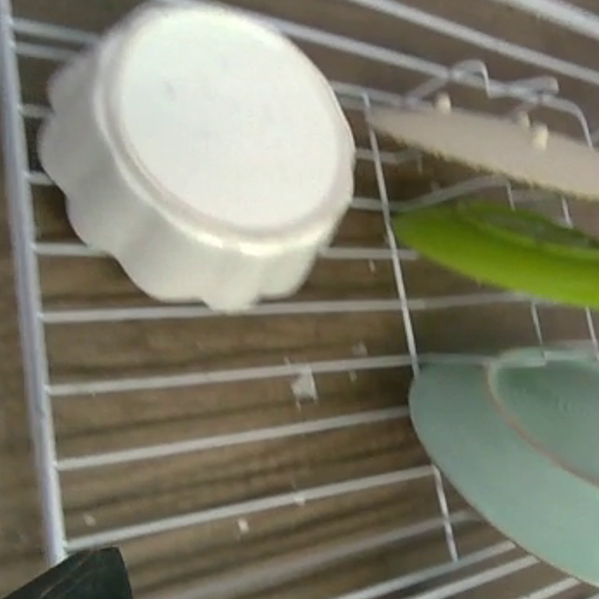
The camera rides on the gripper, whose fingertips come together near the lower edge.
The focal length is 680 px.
Along the approach direction, how far is the lime-green dish at pixel column 516, row 250 past the fingertips? Use cm. Just the number. 24.5
Along the approach direction, how far is the rack at pixel column 283, row 518 past the fingertips? Use cm. Just the number. 19.1
Along the approach direction, how far is the pale mint-green plate at pixel column 572, row 454 past the fingertips? Use cm. Just the number. 18.4
Is the rack at pixel column 283, row 518 left or right of the robot hand? left
Does the end effector need a leftward or rightward shift to align with the pale mint-green plate at pixel column 572, row 454? right
How far do I need to slide sideways to line up with the lime-green dish at pixel column 516, row 250? Use cm. 6.2 right
